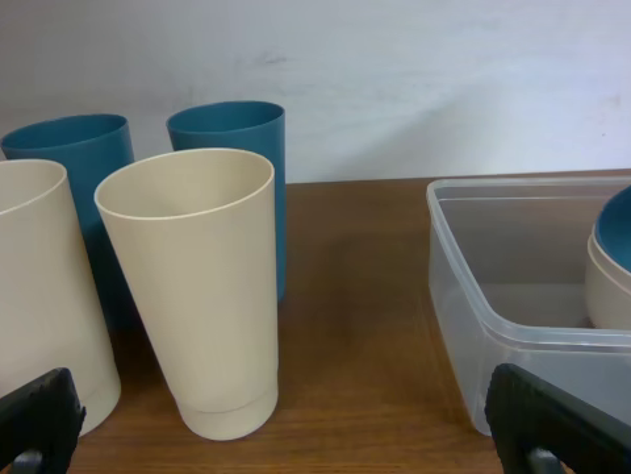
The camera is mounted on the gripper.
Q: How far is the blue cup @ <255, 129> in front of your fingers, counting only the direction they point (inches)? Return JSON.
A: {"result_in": 8.6}
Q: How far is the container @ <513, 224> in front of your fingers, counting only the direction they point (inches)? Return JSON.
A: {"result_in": 10.2}
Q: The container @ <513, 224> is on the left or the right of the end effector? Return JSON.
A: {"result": "right"}
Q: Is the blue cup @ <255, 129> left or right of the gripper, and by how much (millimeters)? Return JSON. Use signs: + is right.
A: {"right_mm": -21}
